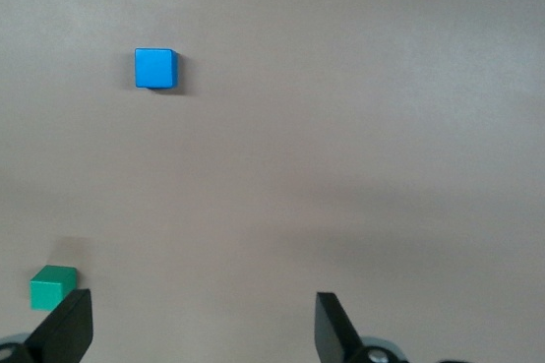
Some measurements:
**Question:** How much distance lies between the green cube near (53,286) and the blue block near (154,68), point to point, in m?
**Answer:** 0.357 metres.

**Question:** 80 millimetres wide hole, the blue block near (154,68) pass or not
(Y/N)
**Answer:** Y.

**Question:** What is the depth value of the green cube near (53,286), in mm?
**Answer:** 565 millimetres.

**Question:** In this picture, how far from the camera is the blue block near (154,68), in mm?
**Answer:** 497 millimetres.

